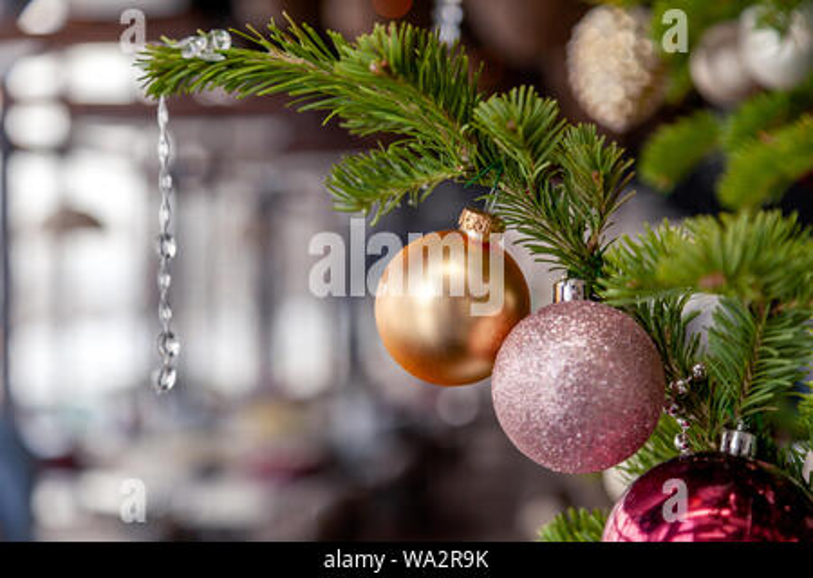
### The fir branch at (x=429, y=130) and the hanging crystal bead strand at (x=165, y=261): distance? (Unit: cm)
approx 10.9 centimeters

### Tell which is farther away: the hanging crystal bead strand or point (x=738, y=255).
Probably the hanging crystal bead strand.

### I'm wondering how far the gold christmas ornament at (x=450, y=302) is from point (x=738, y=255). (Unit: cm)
Just about 12.0 centimeters.

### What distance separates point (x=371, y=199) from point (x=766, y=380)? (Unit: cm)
Around 15.4 centimeters, point to point.

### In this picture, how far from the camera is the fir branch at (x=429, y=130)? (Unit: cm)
That's 42.7 centimeters.

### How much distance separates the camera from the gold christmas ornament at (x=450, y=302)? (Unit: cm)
Maybe 43.4 centimeters.

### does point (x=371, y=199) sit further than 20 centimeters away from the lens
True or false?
true

